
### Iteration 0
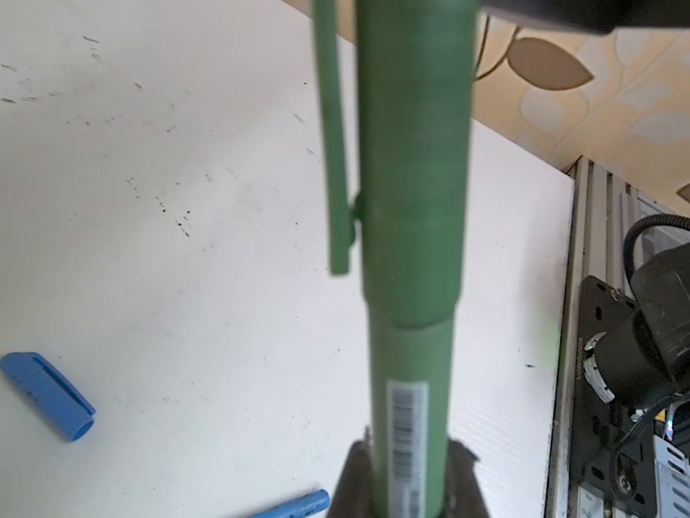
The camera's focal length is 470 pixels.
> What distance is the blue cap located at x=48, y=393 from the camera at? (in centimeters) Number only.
28.4

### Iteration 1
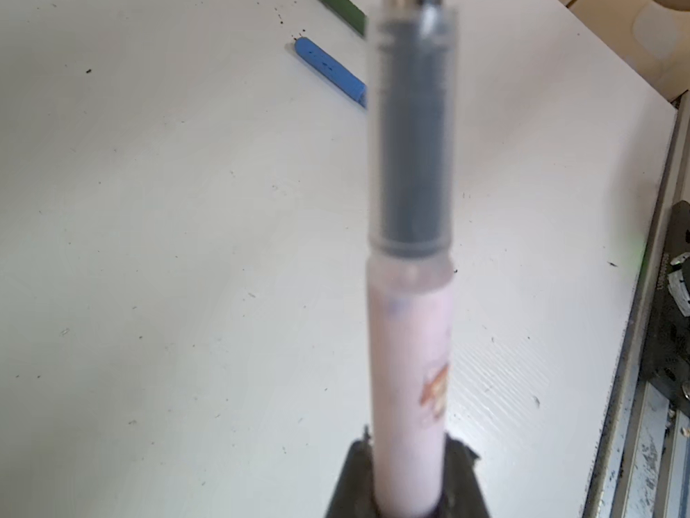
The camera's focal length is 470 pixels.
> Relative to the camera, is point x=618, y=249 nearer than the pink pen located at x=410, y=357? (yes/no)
No.
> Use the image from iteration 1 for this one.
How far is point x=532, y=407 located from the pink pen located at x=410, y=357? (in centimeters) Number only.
25.9
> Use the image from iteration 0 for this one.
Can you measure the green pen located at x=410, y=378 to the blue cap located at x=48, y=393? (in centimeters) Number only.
28.2
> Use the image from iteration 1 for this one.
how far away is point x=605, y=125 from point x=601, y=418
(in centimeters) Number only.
27.7
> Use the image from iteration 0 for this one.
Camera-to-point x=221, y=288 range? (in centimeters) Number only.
35.1
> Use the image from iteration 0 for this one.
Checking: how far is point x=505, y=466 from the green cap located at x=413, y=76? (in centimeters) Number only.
35.2
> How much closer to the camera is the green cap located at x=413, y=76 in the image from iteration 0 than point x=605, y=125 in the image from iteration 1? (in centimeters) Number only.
38.9
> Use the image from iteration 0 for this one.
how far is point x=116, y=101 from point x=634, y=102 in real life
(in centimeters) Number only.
57.2
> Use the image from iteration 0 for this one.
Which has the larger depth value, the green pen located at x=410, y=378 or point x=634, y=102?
point x=634, y=102
